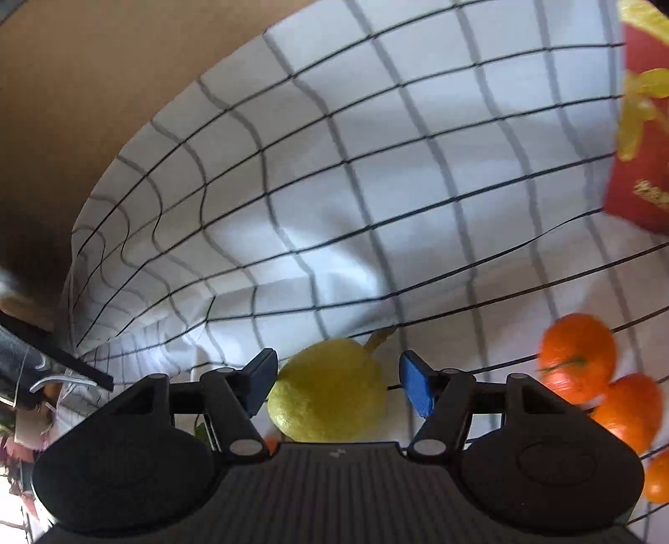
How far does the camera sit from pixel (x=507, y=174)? Approximately 143mm.
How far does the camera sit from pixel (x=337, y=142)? Approximately 163mm.
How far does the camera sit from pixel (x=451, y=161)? Approximately 147mm.
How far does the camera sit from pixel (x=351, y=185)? Approximately 156mm.
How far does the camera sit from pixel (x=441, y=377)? Approximately 94mm.
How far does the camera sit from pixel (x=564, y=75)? Approximately 117mm.
